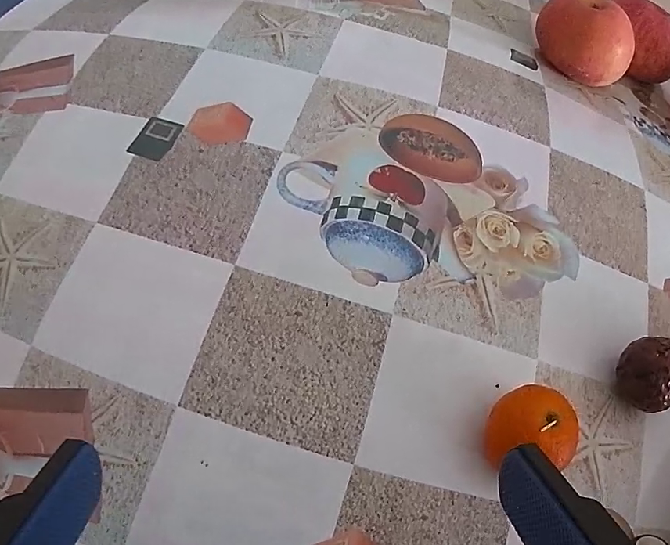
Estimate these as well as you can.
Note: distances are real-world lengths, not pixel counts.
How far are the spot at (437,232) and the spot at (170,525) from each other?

About 16.1 centimetres apart.

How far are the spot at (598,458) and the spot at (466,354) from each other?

About 7.7 centimetres apart.

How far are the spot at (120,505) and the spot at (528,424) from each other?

About 14.4 centimetres apart.

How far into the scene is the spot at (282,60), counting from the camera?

Approximately 25.1 centimetres.

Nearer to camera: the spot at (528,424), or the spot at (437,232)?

Should be the spot at (528,424).

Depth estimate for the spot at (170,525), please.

Maybe 14.1 centimetres.

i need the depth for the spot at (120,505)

Somewhere near 14.1 centimetres.

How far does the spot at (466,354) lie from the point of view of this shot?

Estimated at 18.8 centimetres.

